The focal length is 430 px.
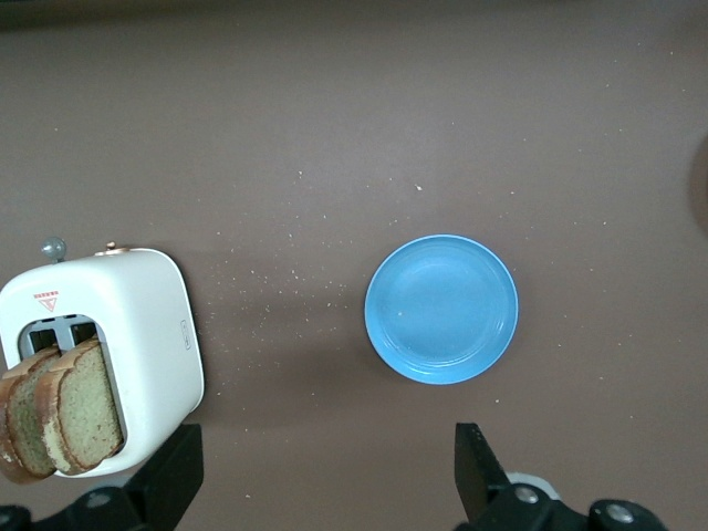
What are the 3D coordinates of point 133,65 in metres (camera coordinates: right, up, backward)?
(-0.284, 0.258, -0.537)

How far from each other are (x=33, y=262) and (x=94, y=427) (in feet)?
0.982

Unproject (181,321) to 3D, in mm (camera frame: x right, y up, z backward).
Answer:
(-218, -64, -531)

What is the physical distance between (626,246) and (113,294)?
616 mm

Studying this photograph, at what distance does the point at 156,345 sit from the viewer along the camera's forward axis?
0.463 metres

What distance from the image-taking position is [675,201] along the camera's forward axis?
0.556m

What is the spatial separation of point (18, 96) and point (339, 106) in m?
0.409

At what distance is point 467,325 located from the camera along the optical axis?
1.872 ft

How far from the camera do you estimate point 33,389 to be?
0.384m

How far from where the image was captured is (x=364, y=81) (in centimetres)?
53.9

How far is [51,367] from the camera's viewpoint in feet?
1.232

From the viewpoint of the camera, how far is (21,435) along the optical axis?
36.4 cm

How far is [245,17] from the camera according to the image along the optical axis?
1.737 ft

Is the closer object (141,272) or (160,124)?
(141,272)

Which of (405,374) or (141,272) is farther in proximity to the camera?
(405,374)

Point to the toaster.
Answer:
(149, 333)

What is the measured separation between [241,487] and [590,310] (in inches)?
21.44

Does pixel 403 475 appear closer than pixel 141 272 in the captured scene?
No
